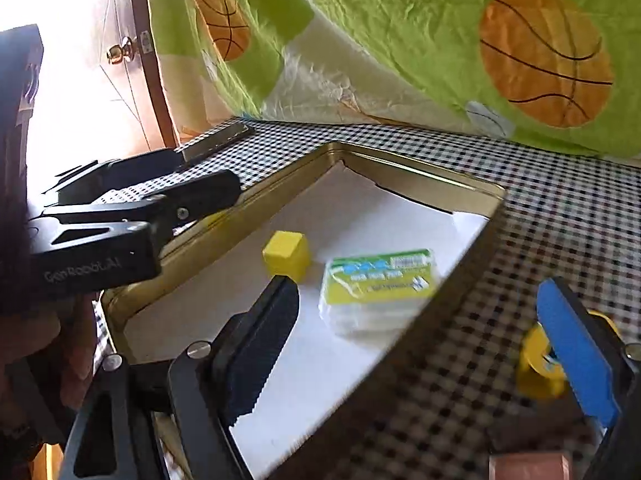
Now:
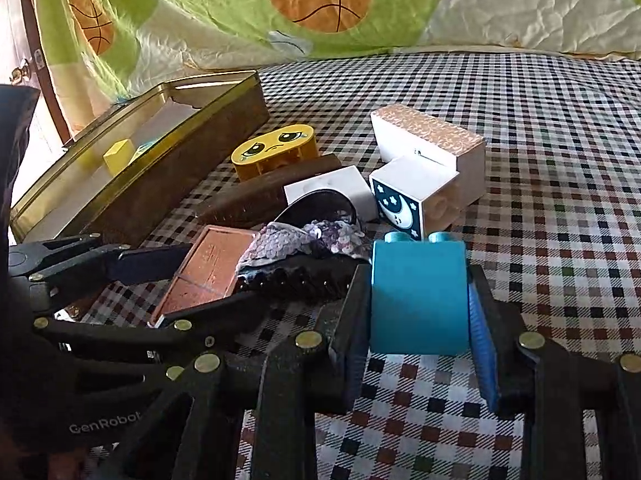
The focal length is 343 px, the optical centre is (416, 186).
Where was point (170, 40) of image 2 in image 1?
[328, 70]
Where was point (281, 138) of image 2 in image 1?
hidden
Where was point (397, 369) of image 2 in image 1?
out of view
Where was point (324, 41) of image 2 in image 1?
[536, 130]
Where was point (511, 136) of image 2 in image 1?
out of view
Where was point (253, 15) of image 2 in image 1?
[457, 79]
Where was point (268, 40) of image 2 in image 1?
[465, 108]
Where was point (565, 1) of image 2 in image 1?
out of view
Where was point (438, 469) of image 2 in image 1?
out of view
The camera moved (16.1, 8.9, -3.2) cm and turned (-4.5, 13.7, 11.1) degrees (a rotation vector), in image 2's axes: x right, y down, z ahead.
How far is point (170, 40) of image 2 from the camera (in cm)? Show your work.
In image 1: (328, 70)
Lens distortion: too large to triangulate
Estimated depth ≈ 43.8 cm
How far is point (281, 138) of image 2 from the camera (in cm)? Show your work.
In image 1: hidden, so can't triangulate
Estimated depth ≈ 22.4 cm
